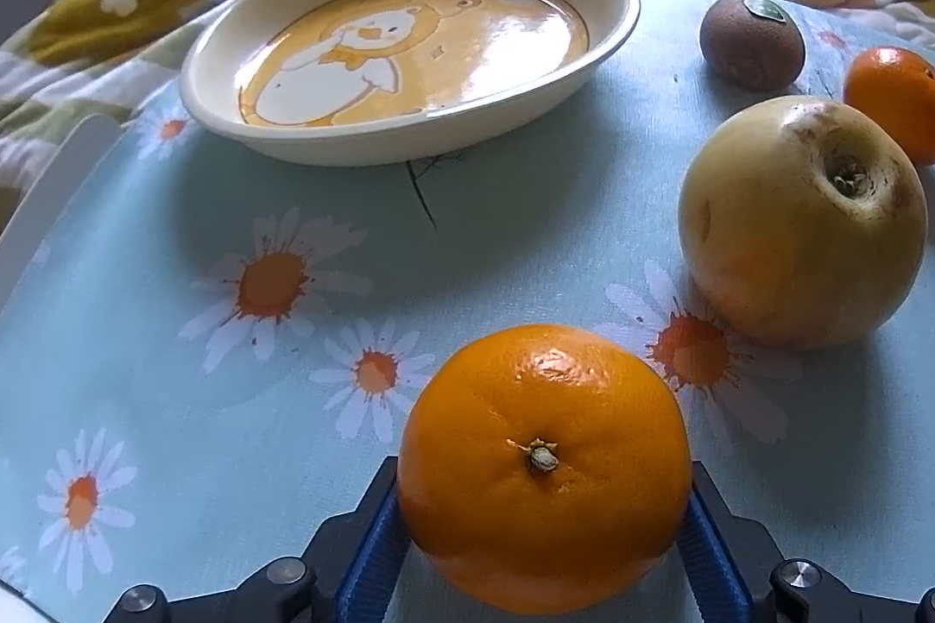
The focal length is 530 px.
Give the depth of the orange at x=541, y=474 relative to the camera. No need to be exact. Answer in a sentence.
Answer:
It's about 8cm away.
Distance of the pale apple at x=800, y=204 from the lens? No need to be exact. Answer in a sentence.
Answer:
It's roughly 11cm from the lens.
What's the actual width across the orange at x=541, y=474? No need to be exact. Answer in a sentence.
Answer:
I'd estimate 5cm.
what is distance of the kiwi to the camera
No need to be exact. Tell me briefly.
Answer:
About 19cm from the camera.
